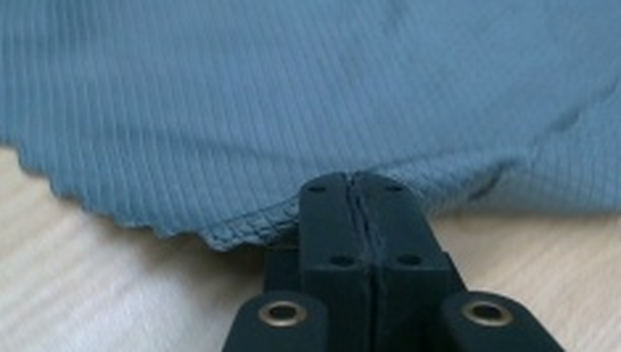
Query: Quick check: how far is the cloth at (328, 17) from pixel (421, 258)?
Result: 0.11 m
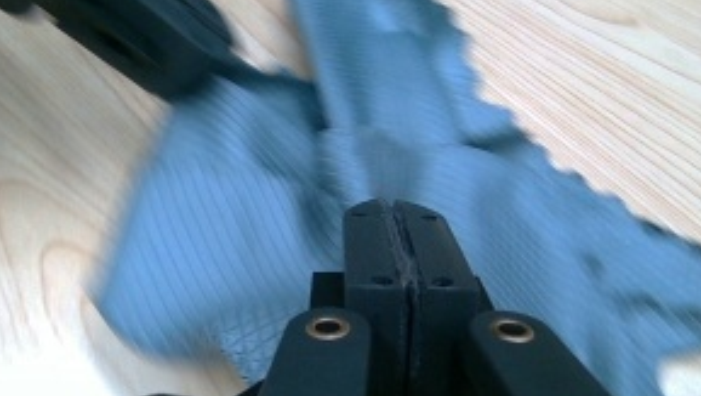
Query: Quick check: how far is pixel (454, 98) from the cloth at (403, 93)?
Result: 0.02 m
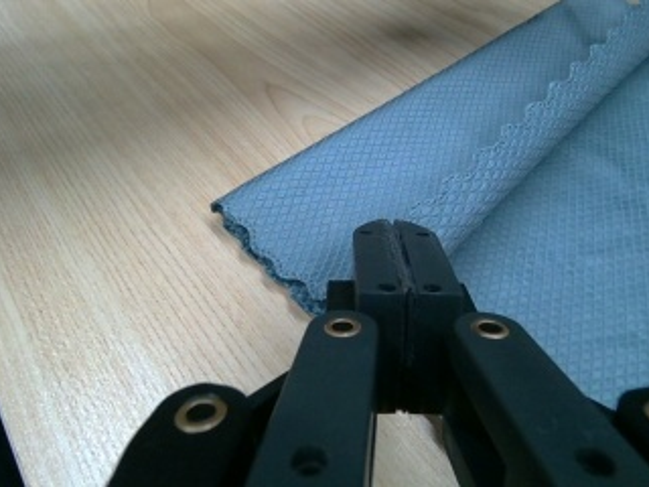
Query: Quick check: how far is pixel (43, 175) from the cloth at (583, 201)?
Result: 0.21 m
